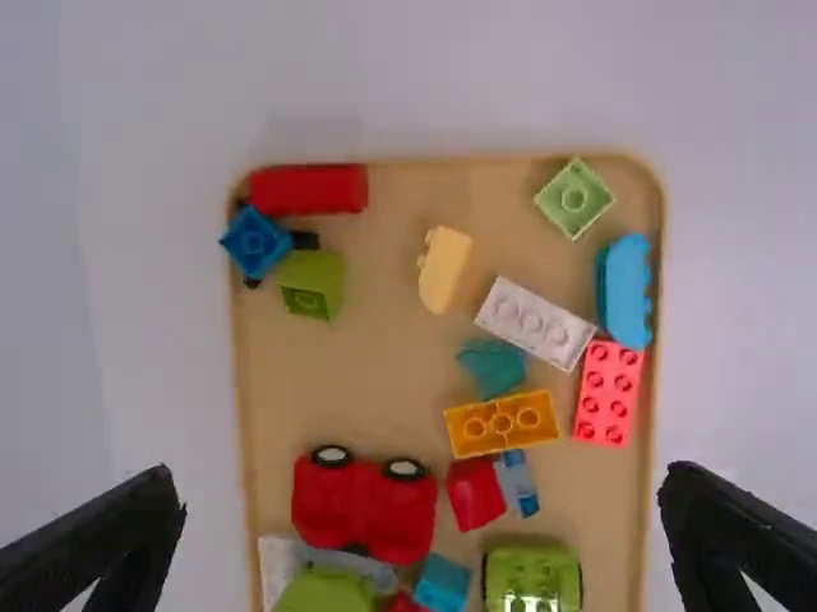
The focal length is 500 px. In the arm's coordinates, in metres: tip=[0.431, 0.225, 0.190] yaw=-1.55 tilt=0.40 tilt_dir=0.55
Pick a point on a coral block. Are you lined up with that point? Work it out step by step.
Coral block: pixel (609, 392)
Spot straight below the gripper: (494, 332)
Error right in the image ≈ 0.065 m
Error up in the image ≈ -0.034 m
Image right, in the arm's axes = (cos(yaw), sin(yaw)) = (cos(-1.55), sin(-1.55)) = (0.021, -1.000)
Image up, in the arm's axes = (-sin(yaw), cos(yaw)) = (1.000, 0.021)
Move = error right × image right + error up × image up = 0.065 × (0.021, -1.000) + (-0.034) × (1.000, 0.021) = (-0.033, -0.066) m
New position = tip + move = (0.431, 0.225) + (-0.033, -0.066) = (0.398, 0.159) m
Length of the move = √((-0.033)² + (-0.066)²) = 0.074 m
Lined up (within 0.02 m)? 0.074 ≥ 0.02, so no
